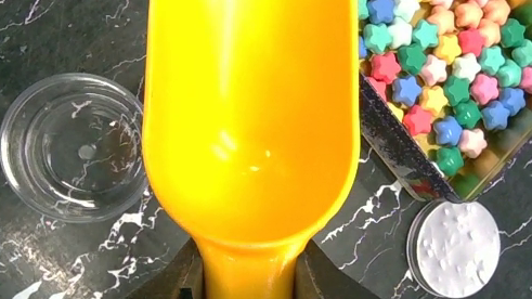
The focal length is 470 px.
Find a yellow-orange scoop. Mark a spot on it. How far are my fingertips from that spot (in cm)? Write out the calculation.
Where the fingertips would meet: at (251, 240), depth ≈ 14.9 cm
Yellow-orange scoop: at (251, 94), depth ≈ 14.3 cm
Ahead = object depth − fingertip depth = 14.3 − 14.9 = -0.6 cm
Right of the fingertips ≈ 0.0 cm
Down from the fingertips ≈ -4.5 cm
Distance = √(ahead² + right² + down²) = √((-0.6)² + 0.0² + (-4.5)²) = 4.5 cm
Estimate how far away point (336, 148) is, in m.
0.13
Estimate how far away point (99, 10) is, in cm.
31.3
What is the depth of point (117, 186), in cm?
31.7
